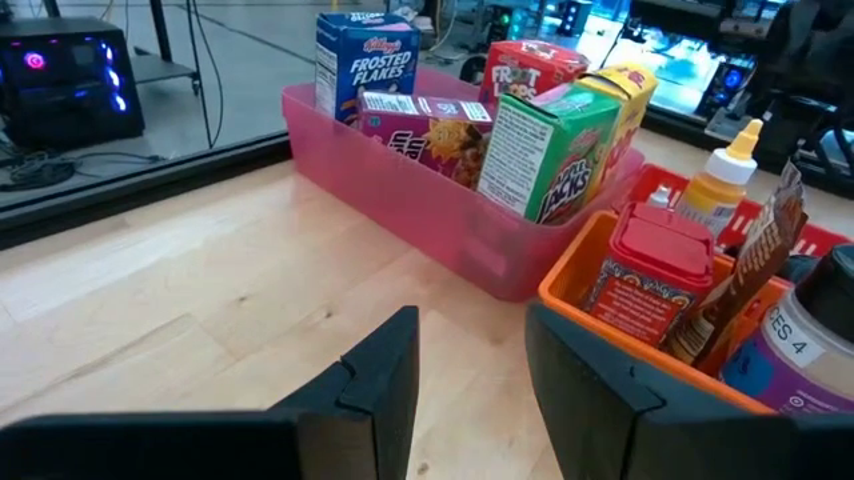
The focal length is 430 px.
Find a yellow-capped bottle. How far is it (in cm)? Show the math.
Location: (715, 191)
Edges: (709, 160), (745, 185)
Size in the image = √((745 − 709)² + (185 − 160)²) = 44 px
True size ≈ 2.9 cm
Depth = focal length × true size ÷ size in the image = 430 × 2.9 ÷ 44 = 28.3 cm
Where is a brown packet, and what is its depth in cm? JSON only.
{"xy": [775, 228], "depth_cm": 17.5}
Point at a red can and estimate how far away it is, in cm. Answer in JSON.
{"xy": [654, 280], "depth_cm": 19.4}
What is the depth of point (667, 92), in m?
0.75
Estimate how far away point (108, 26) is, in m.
1.84
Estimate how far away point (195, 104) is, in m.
2.45
